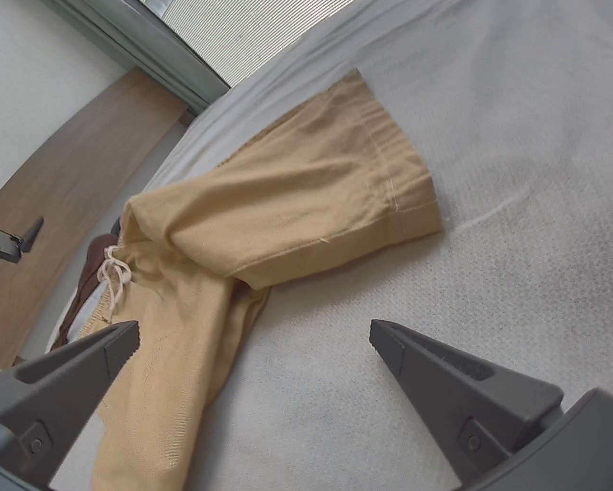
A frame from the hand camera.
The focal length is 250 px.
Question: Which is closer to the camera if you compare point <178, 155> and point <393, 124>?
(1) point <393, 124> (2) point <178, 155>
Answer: (1) point <393, 124>

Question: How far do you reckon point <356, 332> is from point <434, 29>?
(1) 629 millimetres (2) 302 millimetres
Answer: (2) 302 millimetres

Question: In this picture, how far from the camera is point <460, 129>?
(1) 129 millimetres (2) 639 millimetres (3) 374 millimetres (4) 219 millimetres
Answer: (1) 129 millimetres

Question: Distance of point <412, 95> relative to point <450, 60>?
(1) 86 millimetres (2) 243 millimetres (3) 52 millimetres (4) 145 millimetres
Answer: (3) 52 millimetres

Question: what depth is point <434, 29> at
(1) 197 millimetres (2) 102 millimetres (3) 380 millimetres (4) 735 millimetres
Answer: (1) 197 millimetres

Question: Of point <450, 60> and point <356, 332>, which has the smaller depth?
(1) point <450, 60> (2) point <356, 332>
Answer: (2) point <356, 332>

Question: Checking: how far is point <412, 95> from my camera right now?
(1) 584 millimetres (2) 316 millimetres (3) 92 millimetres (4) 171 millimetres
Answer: (4) 171 millimetres

